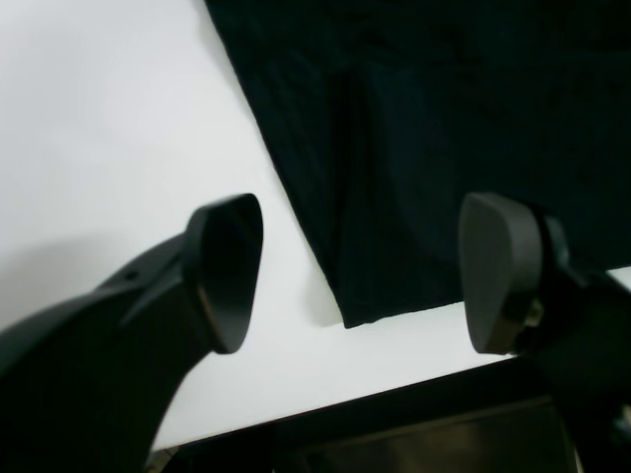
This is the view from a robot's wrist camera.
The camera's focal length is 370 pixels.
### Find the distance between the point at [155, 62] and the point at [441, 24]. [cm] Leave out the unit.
14.1

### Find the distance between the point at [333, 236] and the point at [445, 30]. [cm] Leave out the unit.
11.4

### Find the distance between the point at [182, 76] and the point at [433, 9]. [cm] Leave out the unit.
12.5

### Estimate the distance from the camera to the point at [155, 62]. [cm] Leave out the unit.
19.9

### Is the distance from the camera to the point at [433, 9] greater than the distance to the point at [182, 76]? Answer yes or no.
no

